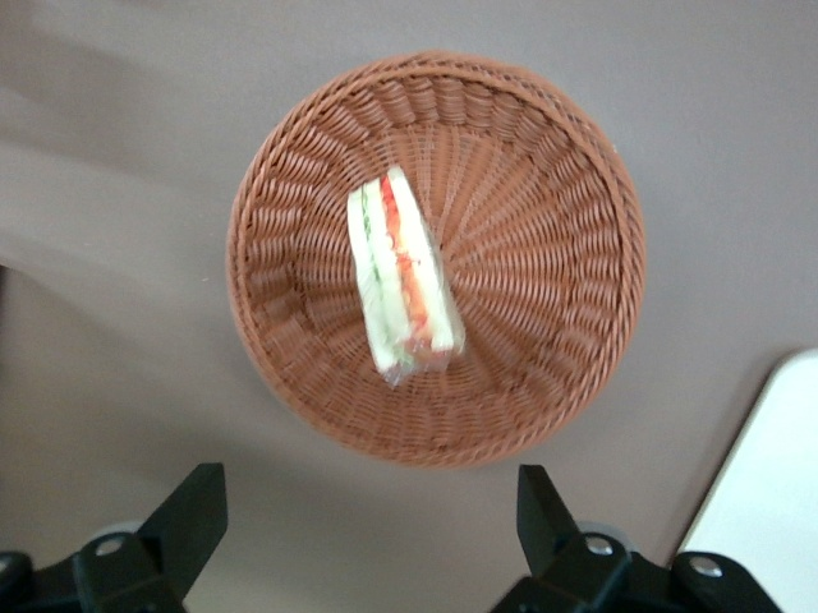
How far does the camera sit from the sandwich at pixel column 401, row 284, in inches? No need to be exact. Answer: 12
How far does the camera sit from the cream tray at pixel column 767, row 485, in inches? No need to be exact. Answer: 17
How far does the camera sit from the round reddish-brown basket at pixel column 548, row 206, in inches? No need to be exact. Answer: 15
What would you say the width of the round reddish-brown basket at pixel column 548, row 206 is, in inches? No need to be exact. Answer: 11
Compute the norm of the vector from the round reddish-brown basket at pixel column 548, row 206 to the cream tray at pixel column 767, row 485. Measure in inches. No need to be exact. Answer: 12
